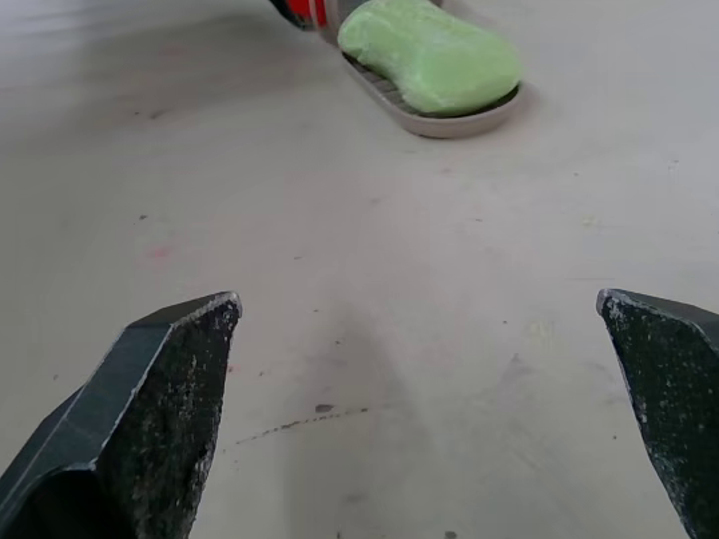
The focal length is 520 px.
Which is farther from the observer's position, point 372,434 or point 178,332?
point 372,434

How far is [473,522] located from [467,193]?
0.379 feet

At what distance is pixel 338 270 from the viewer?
0.537ft

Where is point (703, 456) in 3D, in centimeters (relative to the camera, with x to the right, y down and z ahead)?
(4.8, 2.6, 7.0)

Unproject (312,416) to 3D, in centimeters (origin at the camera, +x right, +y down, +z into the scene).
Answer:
(-1.1, 3.6, 12.7)

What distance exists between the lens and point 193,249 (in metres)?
0.176

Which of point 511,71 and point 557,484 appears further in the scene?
point 511,71

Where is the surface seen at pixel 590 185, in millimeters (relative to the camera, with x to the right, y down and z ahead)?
(82, -30, 183)

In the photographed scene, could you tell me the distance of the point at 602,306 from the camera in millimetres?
102

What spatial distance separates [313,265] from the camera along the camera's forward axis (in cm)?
16.6

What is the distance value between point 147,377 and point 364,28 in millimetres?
201

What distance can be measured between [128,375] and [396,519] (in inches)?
2.67

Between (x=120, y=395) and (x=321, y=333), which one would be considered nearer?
(x=120, y=395)

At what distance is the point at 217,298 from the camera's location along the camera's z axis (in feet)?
0.307

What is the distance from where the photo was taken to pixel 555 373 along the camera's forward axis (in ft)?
0.426

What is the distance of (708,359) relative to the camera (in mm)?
69

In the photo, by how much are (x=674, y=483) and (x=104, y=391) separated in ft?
0.269

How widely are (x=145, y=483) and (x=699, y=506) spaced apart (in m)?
0.075

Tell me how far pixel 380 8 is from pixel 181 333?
195mm

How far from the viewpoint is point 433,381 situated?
0.132m

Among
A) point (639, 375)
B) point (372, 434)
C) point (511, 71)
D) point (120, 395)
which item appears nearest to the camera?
point (120, 395)

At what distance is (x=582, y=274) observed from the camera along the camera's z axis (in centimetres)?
15.3

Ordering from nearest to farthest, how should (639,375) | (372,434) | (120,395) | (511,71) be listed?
1. (120,395)
2. (639,375)
3. (372,434)
4. (511,71)
